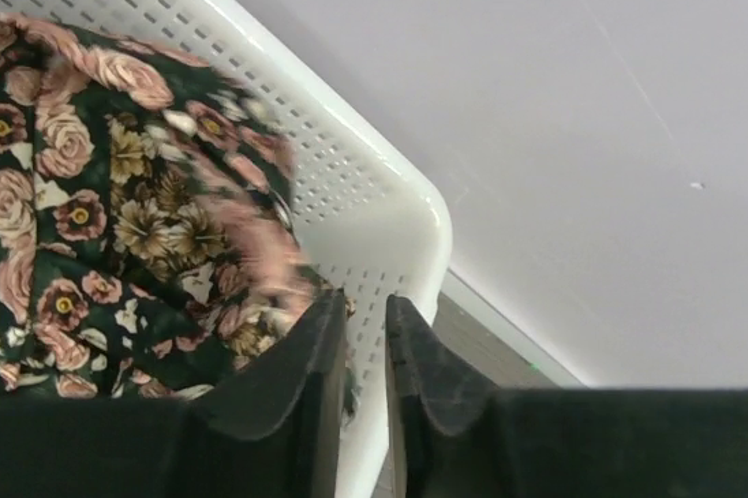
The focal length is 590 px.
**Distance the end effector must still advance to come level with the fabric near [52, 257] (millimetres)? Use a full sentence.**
Along the tool axis, the fabric near [52, 257] sits beyond the tool tip by 83mm.

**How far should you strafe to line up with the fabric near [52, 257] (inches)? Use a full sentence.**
The off-center distance of the fabric near [52, 257] from the gripper centerline is 5.7in left.

